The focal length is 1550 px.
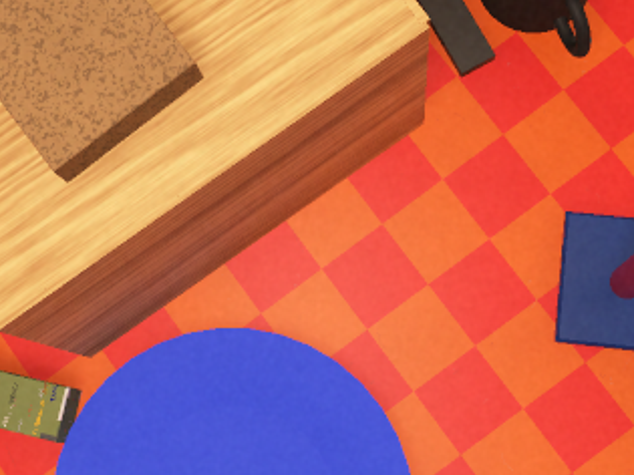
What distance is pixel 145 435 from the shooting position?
1104 mm

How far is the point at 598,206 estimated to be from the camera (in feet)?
3.658

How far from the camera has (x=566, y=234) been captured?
109.9cm

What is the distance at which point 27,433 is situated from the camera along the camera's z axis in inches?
42.11

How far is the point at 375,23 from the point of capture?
2.853ft

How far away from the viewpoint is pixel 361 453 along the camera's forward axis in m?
1.089

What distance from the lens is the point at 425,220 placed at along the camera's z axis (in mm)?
1120

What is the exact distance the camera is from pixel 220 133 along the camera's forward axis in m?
0.866
